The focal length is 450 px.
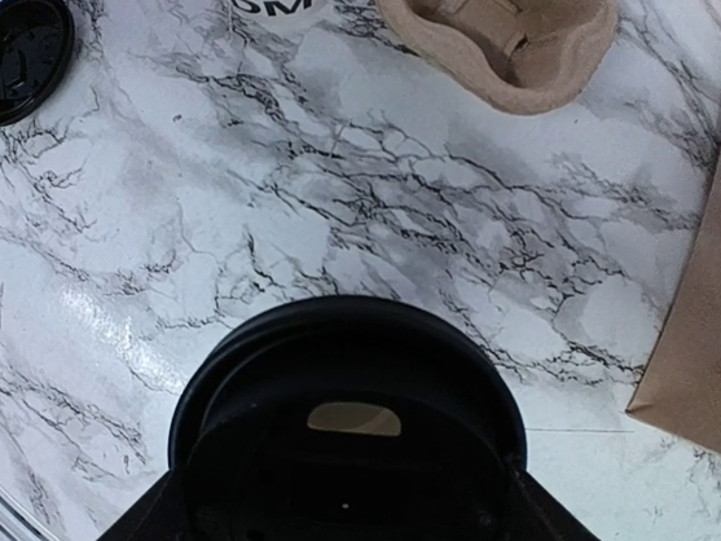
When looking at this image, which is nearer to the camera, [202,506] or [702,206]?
[202,506]

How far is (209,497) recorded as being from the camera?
8.5 cm

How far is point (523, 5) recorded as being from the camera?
20.1 centimetres

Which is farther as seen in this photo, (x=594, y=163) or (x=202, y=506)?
(x=594, y=163)

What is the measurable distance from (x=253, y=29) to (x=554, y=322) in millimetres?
227

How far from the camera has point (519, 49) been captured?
0.201 m

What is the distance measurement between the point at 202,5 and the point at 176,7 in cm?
1.6

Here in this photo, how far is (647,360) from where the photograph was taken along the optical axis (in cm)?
23.2

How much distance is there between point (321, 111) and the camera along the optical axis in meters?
0.215

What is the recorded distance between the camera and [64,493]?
21.6 centimetres

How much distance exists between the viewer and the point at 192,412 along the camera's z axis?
3.83 inches

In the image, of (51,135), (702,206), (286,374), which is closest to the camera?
(286,374)

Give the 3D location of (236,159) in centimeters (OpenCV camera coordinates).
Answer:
(-6.2, -5.6, 21.4)

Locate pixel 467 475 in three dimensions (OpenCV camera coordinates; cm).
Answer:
(2.3, 4.2, 8.5)

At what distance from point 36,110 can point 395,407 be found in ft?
0.866

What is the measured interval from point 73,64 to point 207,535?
256mm

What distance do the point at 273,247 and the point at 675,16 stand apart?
31.3 centimetres

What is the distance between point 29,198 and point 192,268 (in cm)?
11.5

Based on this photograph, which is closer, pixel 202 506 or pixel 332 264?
pixel 202 506

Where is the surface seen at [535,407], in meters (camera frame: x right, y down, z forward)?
(0.098, 0.076, 0.229)

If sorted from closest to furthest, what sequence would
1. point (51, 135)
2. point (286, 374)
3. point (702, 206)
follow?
1. point (286, 374)
2. point (51, 135)
3. point (702, 206)

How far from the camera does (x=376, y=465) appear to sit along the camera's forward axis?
0.275 ft

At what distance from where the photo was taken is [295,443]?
0.083m
